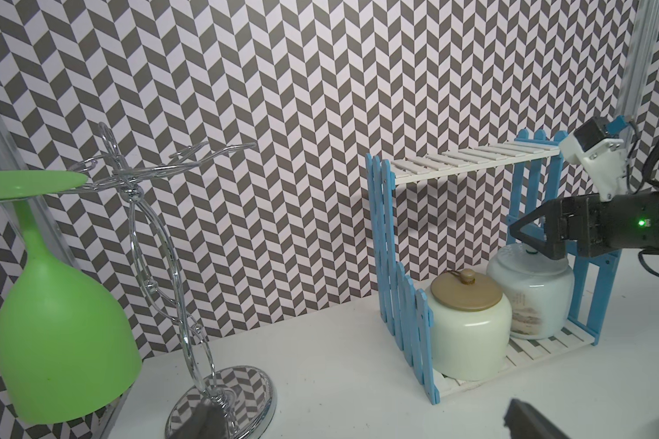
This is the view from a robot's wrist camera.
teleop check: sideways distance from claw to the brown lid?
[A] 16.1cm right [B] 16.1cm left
A
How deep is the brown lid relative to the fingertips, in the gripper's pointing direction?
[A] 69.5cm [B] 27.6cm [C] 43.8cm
B
